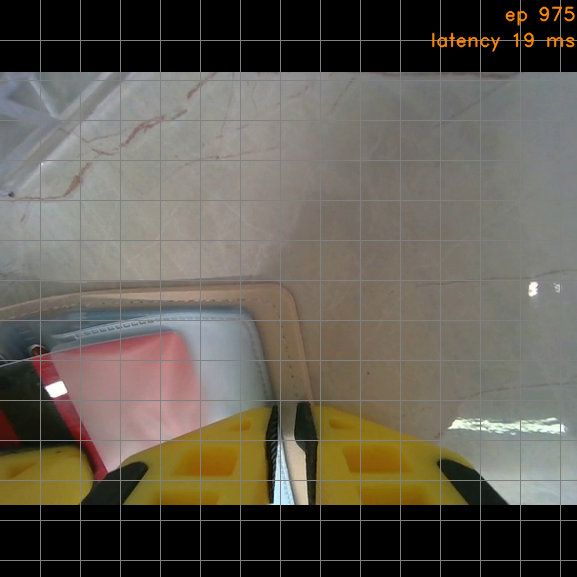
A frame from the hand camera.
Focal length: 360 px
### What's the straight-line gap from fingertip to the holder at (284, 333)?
~27 mm

